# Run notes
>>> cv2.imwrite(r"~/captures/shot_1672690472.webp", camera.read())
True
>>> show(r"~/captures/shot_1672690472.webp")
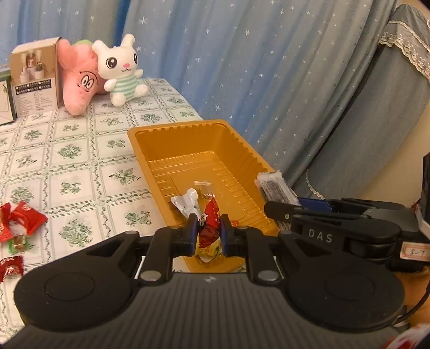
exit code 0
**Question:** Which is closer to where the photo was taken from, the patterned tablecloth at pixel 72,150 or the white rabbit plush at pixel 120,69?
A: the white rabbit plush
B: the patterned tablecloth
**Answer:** B

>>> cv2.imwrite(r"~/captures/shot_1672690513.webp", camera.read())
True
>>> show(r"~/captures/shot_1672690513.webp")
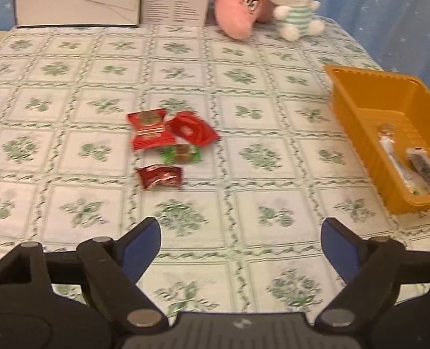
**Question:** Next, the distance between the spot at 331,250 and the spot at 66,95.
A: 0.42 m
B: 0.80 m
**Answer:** A

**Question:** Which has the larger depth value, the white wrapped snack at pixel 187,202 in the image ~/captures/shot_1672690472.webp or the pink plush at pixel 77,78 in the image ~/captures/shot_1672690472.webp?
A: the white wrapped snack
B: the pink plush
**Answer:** B

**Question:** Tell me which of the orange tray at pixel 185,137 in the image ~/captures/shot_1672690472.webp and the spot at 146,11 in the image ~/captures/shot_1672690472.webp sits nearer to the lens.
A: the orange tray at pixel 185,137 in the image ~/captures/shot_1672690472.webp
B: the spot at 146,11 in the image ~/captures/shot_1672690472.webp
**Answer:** A

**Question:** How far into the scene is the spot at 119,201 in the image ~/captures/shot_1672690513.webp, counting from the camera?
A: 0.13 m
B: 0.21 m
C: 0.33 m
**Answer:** C

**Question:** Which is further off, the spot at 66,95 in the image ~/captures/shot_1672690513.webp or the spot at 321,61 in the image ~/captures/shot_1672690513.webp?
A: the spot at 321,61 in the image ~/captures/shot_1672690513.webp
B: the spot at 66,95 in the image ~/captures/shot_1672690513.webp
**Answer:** A

